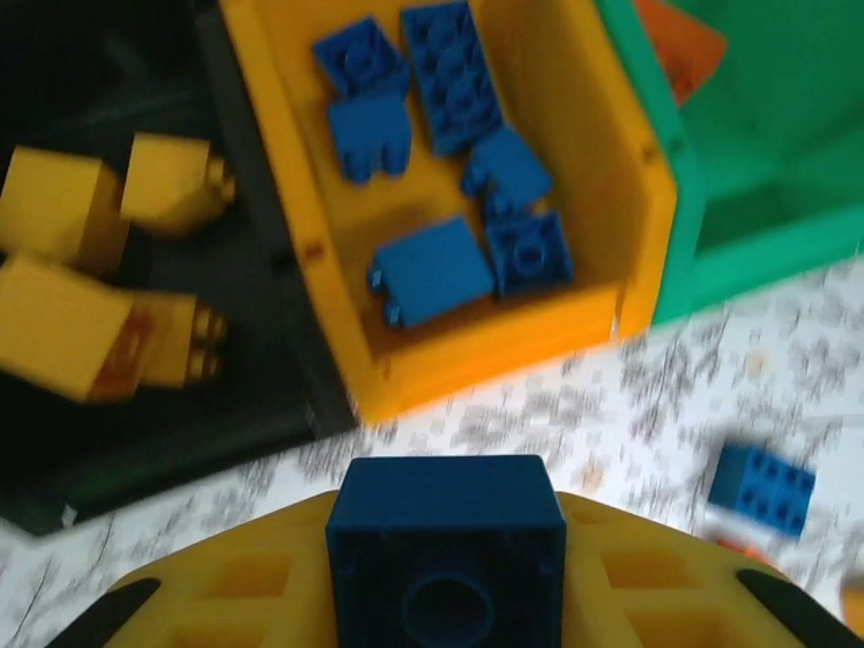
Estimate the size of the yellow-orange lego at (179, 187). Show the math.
Physical size: about 4.1 cm
Endpoints: (172, 236), (188, 139)
Size in the image = sqrt((188 - 172)^2 + (236 - 139)^2) = 98 px
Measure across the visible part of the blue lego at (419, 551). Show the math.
Physical size: about 3.1 cm
Endpoints: (330, 551), (564, 551)
Size in the image = 564 - 330 = 234 px
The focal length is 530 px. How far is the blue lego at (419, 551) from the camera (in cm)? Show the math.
Distance from the camera = focal length * physical size / size in the image = 530 * 3.1 / 234 = 7.0 cm
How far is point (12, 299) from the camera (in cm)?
15.9
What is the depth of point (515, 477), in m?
0.080
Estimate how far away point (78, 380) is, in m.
0.158
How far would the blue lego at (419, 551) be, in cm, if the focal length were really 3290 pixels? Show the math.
Distance from the camera = focal length * physical size / size in the image = 3290 * 3.1 / 234 = 43.6 cm
